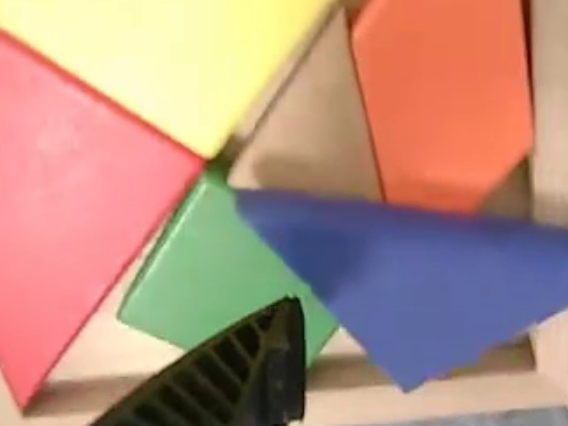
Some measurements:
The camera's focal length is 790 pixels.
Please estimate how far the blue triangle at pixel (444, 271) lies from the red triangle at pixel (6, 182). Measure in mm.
74 mm
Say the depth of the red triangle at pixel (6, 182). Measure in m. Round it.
0.14 m
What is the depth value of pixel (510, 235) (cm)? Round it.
12 cm
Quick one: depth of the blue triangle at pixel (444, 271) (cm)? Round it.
13 cm
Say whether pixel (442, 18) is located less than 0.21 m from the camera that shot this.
yes
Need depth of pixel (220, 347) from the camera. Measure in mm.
112 mm
